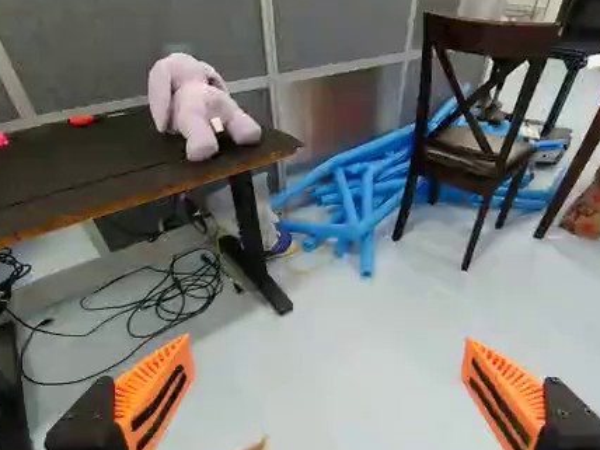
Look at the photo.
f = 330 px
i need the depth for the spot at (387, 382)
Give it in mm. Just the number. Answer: 1010
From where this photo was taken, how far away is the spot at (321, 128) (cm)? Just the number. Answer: 177.6
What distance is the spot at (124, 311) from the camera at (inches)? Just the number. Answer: 52.7
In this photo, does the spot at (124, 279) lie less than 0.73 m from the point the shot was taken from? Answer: no
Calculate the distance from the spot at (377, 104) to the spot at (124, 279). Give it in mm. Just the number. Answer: 1545
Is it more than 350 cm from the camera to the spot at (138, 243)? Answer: no
